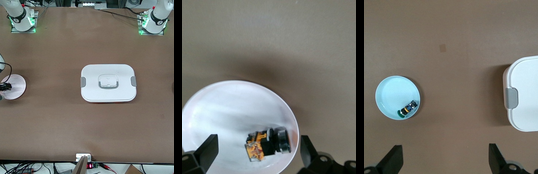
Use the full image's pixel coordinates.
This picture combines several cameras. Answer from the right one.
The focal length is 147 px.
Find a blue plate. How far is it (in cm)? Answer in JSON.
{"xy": [391, 92], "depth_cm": 60.5}
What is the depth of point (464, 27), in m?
0.56
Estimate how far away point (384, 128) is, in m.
0.64
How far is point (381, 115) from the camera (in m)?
0.63
